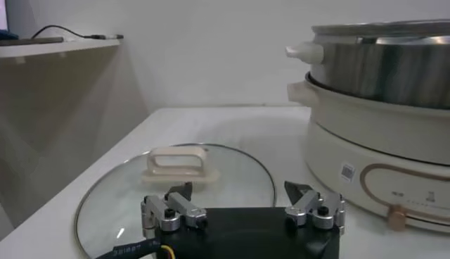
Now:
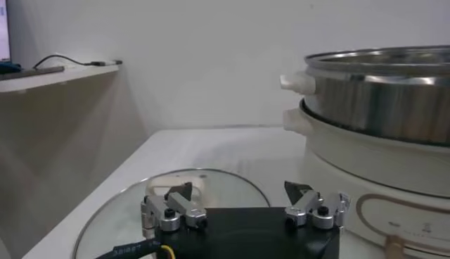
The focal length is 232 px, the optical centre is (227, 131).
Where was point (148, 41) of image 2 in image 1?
[150, 15]
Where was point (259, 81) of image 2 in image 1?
[263, 59]
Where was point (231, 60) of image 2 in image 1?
[235, 35]
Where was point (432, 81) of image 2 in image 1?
[448, 40]
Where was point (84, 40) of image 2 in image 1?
[83, 12]
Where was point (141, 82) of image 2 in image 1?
[143, 58]
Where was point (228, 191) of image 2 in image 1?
[229, 164]
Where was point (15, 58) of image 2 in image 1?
[12, 29]
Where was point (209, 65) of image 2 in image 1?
[212, 41]
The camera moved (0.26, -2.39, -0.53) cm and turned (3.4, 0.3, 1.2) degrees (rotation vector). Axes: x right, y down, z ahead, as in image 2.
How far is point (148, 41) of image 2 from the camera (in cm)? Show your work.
Same point in image 1: (150, 15)
Lens distortion: small
Without the rotation = (150, 15) rotated by (-3.4, -0.3, -1.2) degrees = (149, 33)
Shift in y = 33 - 41 = -8 px, too small to triangulate
Depth: about 66.4 cm
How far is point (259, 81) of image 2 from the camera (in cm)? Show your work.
Same point in image 1: (263, 59)
Lens distortion: small
Without the rotation = (263, 59) rotated by (-3.4, -0.3, -1.2) degrees = (260, 73)
Shift in y = 73 - 81 = -8 px, too small to triangulate
Depth: about 67.2 cm
